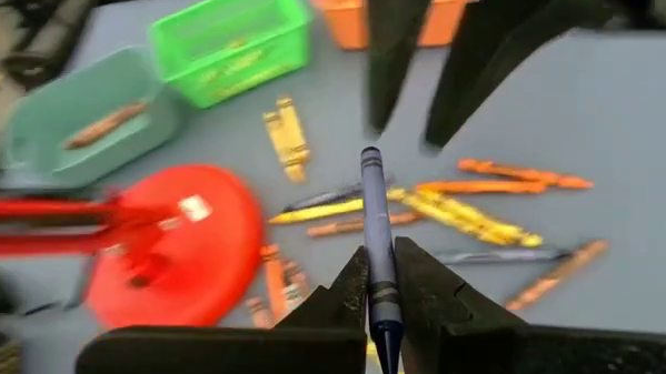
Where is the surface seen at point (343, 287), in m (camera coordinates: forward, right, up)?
(0.072, 0.002, -0.020)

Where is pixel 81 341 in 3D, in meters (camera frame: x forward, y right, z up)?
(0.277, -0.198, -0.122)

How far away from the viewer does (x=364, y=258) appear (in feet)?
0.295

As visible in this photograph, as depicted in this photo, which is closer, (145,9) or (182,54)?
(182,54)

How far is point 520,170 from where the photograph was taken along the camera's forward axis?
274 millimetres

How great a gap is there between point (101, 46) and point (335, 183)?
417mm

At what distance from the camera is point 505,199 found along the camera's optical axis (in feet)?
0.890

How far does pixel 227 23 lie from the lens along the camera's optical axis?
0.418 m

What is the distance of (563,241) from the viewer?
0.247 meters

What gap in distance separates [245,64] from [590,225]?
32.4cm

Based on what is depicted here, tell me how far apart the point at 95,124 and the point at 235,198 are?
0.232m

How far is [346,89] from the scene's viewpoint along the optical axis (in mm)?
362

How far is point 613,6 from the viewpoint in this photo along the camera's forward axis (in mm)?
135

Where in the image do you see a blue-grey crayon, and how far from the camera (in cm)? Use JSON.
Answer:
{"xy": [375, 230], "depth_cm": 10.4}

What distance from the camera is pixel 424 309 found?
64 millimetres

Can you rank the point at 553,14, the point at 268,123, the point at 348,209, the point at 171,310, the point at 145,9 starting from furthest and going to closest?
the point at 145,9 → the point at 268,123 → the point at 348,209 → the point at 171,310 → the point at 553,14

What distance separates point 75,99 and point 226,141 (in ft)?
0.588

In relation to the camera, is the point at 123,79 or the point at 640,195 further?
the point at 123,79
